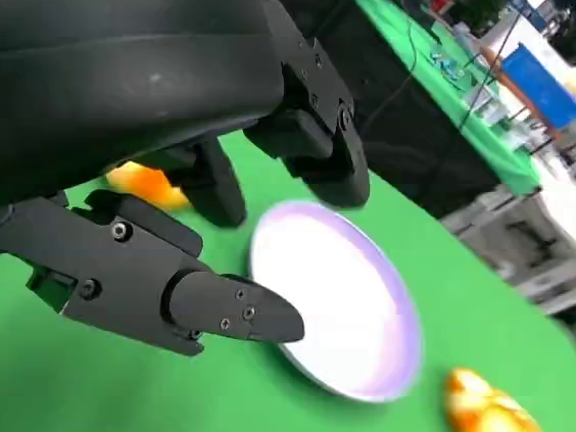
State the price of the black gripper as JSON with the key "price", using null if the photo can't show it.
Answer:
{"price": null}
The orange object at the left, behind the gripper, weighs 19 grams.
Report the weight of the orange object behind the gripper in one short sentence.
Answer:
The orange object weighs 19 grams.
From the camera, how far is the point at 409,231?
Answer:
55.4 cm
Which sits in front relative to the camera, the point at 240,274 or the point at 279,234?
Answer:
the point at 240,274
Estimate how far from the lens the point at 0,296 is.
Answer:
21.6 cm
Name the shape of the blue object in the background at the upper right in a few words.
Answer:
Roughly rectangular and boxy
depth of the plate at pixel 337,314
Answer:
36.6 cm
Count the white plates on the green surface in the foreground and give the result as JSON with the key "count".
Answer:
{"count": 1}
